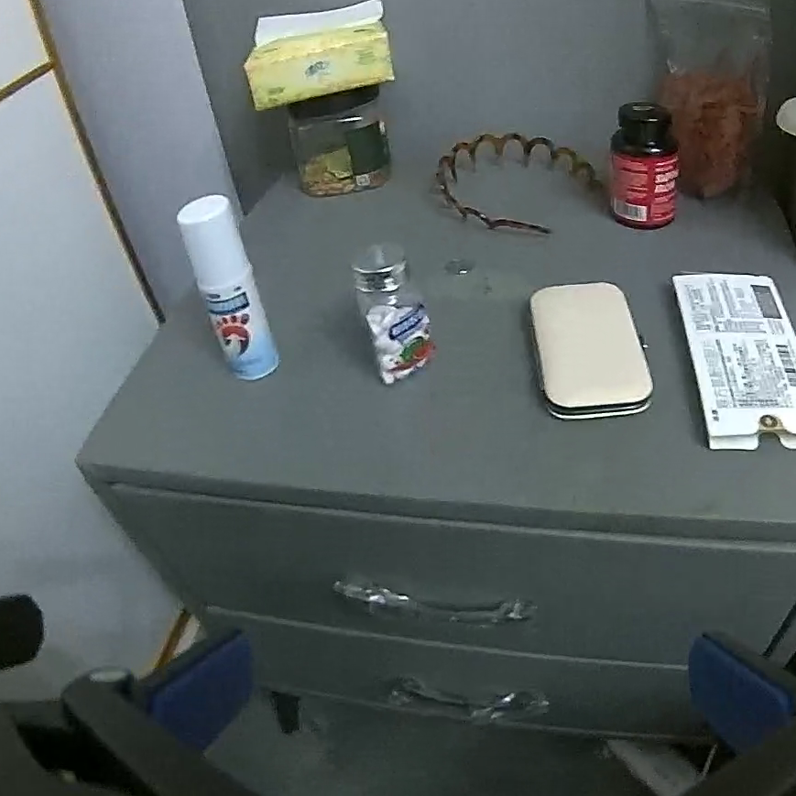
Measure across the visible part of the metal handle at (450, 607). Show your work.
Physical span ≈ 12.7 cm
Edge pixels: (341, 596), (531, 616)
Span in pixels = √((531 − 341)² + (616 − 596)²) = 191 px
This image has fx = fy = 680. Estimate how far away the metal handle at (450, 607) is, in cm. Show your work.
Distance = focal length × physical span / span in pixels = 680 × 12.7 / 191 = 45.2 cm
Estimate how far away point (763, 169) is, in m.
0.522
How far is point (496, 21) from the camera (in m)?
0.533
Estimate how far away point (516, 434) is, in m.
0.388
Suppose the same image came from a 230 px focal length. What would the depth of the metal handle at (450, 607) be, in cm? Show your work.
Distance = focal length × physical span / span in pixels = 230 × 12.7 / 191 = 15.3 cm
